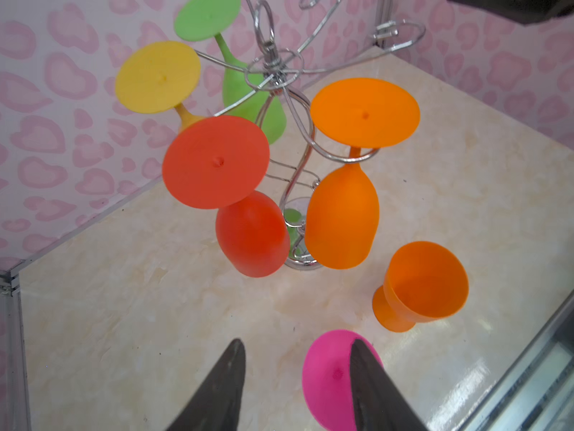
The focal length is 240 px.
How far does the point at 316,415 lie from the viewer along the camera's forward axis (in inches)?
8.90

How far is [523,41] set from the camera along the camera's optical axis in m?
0.517

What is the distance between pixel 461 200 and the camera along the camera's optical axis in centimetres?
47.7

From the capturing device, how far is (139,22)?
0.448m

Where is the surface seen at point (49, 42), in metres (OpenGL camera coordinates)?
(-0.384, 0.263, -0.403)

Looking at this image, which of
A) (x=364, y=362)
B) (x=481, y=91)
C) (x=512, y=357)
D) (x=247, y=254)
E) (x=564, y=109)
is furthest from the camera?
(x=481, y=91)

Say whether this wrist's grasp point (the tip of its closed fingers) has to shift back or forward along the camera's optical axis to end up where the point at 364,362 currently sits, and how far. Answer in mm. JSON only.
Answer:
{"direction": "back", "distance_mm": 17}

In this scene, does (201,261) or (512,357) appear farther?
(201,261)

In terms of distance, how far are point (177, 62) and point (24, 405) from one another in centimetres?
61.3

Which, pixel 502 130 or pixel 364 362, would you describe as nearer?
pixel 364 362

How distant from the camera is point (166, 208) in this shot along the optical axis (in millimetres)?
582

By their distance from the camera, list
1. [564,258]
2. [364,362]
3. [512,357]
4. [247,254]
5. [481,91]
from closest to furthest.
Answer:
1. [364,362]
2. [247,254]
3. [512,357]
4. [564,258]
5. [481,91]

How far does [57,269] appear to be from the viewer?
54.8 cm

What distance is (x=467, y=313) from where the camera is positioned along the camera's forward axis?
38.6 centimetres

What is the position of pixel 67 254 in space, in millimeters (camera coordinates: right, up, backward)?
(-497, -84, -564)

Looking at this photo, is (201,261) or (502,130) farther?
(502,130)

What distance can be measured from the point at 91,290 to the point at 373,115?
618mm

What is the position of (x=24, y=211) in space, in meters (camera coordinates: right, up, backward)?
(-0.556, 0.009, -0.530)

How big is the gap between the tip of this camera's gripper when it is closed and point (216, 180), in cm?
11.3

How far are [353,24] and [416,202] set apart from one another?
55.2cm

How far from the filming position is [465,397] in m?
0.339

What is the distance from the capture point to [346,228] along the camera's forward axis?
23.6cm

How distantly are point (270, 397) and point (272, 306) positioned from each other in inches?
5.01

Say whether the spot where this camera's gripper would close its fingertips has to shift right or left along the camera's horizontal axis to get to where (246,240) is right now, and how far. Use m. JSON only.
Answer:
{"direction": "left", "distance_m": 0.041}

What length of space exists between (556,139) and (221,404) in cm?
85.0

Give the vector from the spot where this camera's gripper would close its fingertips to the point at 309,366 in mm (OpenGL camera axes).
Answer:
(21, -94, -153)

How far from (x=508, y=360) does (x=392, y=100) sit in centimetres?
42.4
